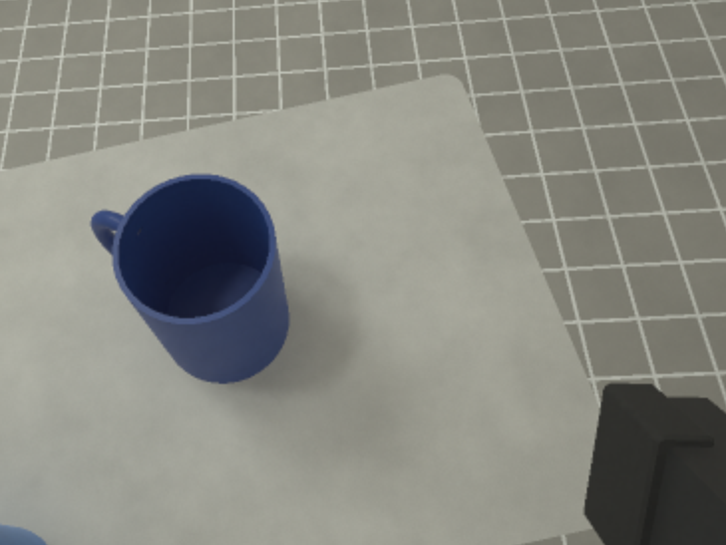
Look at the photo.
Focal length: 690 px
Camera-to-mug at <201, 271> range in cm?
44.0
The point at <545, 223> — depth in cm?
46.8
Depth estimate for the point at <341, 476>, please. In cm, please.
40.0
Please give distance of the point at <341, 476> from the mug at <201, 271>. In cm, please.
15.2
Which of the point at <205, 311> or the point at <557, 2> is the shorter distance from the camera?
point at <205, 311>
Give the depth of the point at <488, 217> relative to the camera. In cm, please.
46.8
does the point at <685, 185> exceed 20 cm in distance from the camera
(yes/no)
Yes
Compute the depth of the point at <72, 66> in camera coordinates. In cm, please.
50.7
